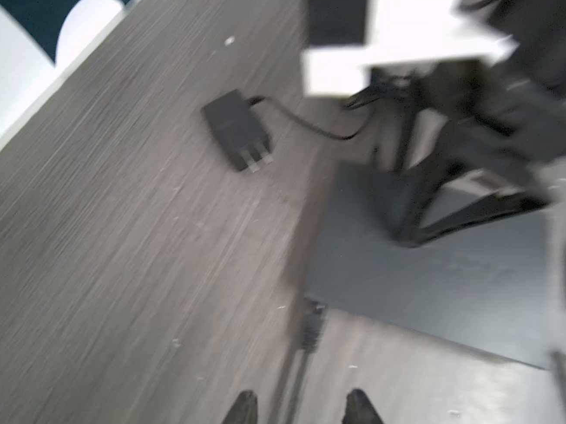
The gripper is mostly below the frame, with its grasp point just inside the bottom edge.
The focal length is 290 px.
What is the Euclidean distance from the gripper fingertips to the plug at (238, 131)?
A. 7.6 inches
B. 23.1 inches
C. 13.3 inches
A. 7.6 inches
